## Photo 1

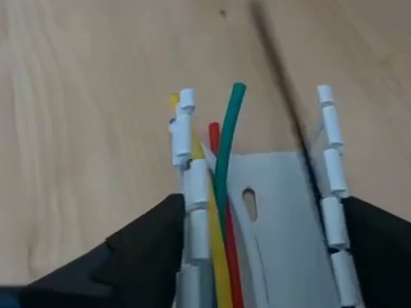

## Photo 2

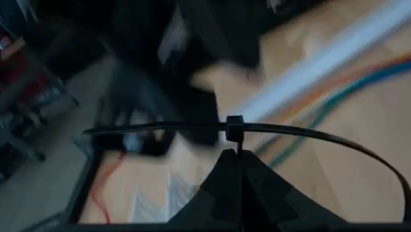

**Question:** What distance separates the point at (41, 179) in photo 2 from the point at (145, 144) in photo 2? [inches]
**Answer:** 115 inches

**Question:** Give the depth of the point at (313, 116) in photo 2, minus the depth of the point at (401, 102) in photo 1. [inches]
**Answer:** 7 inches

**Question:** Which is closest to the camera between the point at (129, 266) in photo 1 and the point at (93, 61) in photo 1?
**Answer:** The point at (129, 266) in photo 1

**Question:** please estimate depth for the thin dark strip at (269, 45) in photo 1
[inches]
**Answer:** 7 inches

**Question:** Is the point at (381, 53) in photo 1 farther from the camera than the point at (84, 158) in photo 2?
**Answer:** No

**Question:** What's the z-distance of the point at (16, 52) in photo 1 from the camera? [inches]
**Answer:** 8 inches

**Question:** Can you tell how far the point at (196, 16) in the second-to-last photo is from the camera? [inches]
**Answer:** 8 inches

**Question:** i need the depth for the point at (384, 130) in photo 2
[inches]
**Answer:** 10 inches

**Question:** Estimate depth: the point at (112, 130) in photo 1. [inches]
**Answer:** 7 inches

